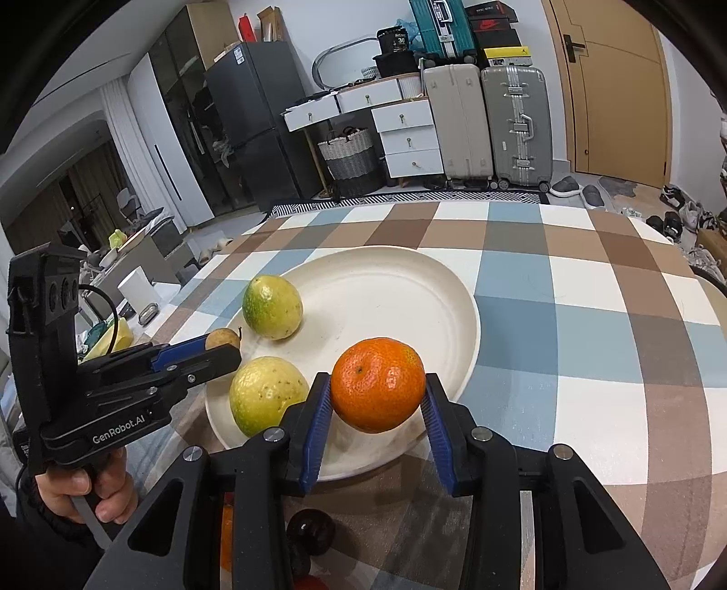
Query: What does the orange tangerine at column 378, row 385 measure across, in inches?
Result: Probably around 1.5 in.
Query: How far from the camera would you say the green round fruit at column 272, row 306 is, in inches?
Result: Roughly 7.6 in from the viewpoint.
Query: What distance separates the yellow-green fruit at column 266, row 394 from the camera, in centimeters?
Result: Close to 13.1 cm.
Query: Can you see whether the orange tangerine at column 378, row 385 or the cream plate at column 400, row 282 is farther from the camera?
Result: I'd go with the cream plate.
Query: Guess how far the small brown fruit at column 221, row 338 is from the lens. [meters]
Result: Its depth is about 0.179 m.
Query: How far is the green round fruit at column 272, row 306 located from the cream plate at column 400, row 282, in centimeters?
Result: My estimate is 10.4 cm.
